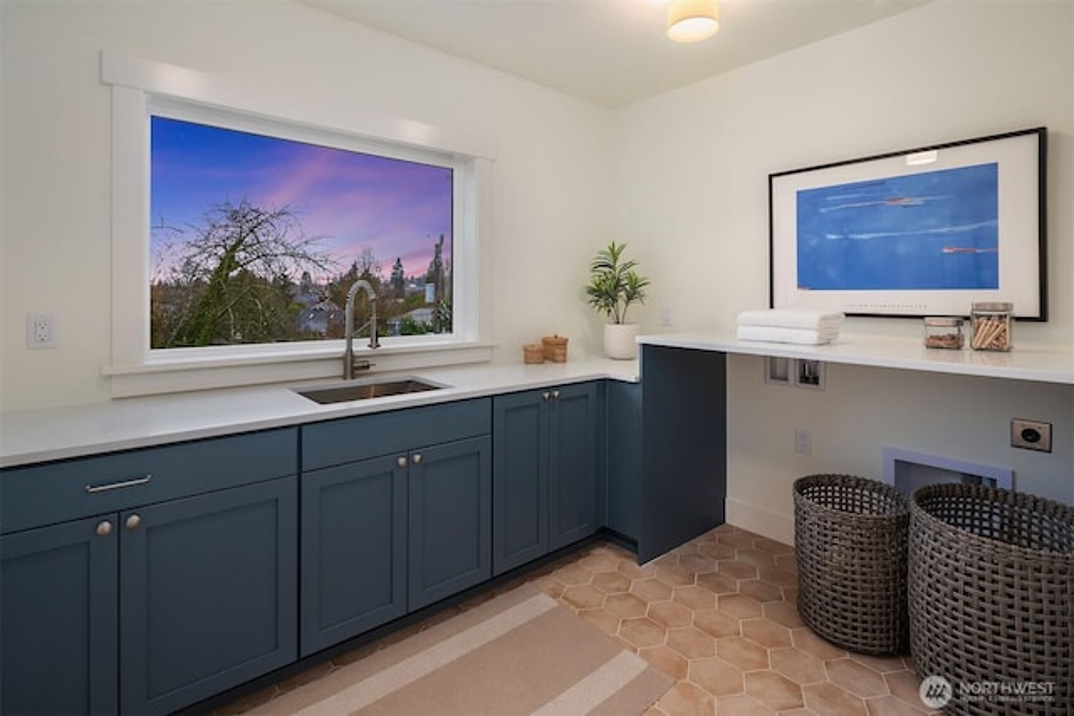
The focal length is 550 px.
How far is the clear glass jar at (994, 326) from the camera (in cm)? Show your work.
Endpoints: (992, 301), (992, 351)
Real size ≈ 17.3 cm
Apparent size = 351 − 301 = 50 px
Distance from the camera = focal length × real size ÷ apparent size = 550 × 17.3 ÷ 50 = 190.3 cm
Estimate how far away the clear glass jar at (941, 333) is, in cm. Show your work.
Endpoints: (923, 333), (964, 334)
Real size ≈ 14.7 cm
Apparent size = √((964 − 923)² + (334 − 333)²) = 41 px
Distance from the camera = focal length × real size ÷ apparent size = 550 × 14.7 ÷ 41 = 197.2 cm
